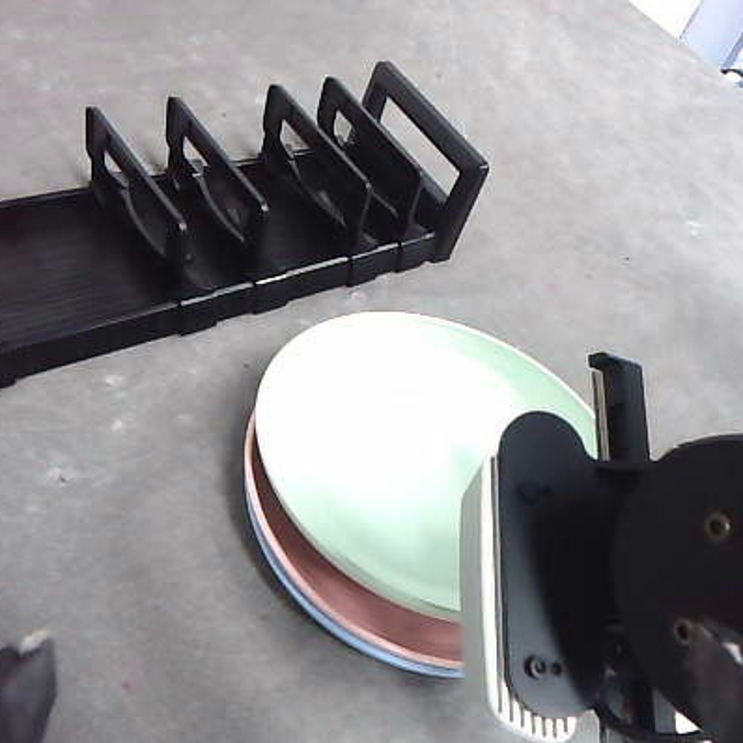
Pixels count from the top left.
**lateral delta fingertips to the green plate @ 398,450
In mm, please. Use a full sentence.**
The lateral move that lines the hand up with the green plate @ 398,450 is 12mm to the right.

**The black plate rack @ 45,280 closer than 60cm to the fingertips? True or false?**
True

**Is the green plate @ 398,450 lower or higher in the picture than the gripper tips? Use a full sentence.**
The green plate @ 398,450 is higher in the picture.

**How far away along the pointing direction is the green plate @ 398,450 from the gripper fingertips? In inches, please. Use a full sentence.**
For the fingertips to be even with the green plate @ 398,450, the arm must advance 12.4in.

